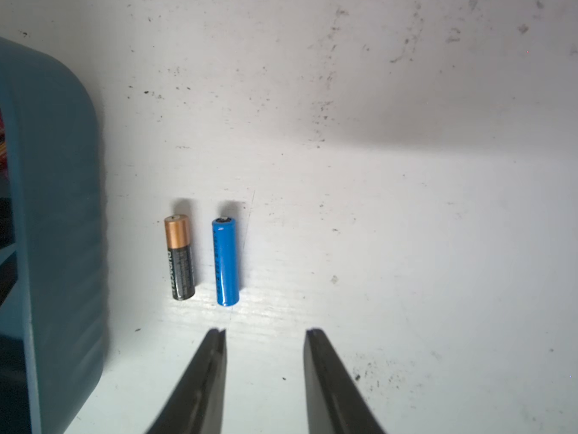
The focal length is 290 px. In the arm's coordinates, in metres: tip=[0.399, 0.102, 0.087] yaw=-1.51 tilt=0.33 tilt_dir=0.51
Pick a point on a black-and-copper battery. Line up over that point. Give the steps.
Black-and-copper battery: at (176, 222)
Spot straight below the gripper: (278, 249)
Error right in the picture: about -0.059 m
Error up in the picture: about 0.016 m
Picture right, in the arm's axes = (cos(yaw), sin(yaw)) = (cos(-1.51), sin(-1.51)) = (0.061, -0.998)
Picture up, in the arm's axes = (-sin(yaw), cos(yaw)) = (0.998, 0.061)
Move = error right * picture right + error up * picture up = -0.059 * (0.061, -0.998) + 0.016 * (0.998, 0.061) = (0.012, 0.060) m
New position = tip + move = (0.399, 0.102) + (0.012, 0.060) = (0.411, 0.162) m
Distance to move = sqrt(0.012^2 + 0.060^2) = 0.061 m
Lined up before the move (within 0.02 m)? 0.061 >= 0.02, so no
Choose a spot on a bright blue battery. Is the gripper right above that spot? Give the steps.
Bright blue battery: at (224, 242)
Spot straight below the gripper: (278, 249)
Error right in the picture: about -0.031 m
Error up in the picture: about 0.007 m
Picture right, in the arm's axes = (cos(yaw), sin(yaw)) = (cos(-1.51), sin(-1.51)) = (0.061, -0.998)
Picture up, in the arm's axes = (-sin(yaw), cos(yaw)) = (0.998, 0.061)
Move = error right * picture right + error up * picture up = -0.031 * (0.061, -0.998) + 0.007 * (0.998, 0.061) = (0.005, 0.031) m
New position = tip + move = (0.399, 0.102) + (0.005, 0.031) = (0.404, 0.133) m
Distance to move = sqrt(0.005^2 + 0.031^2) = 0.031 m
Lined up (within 0.02 m)? 0.031 >= 0.02, so no
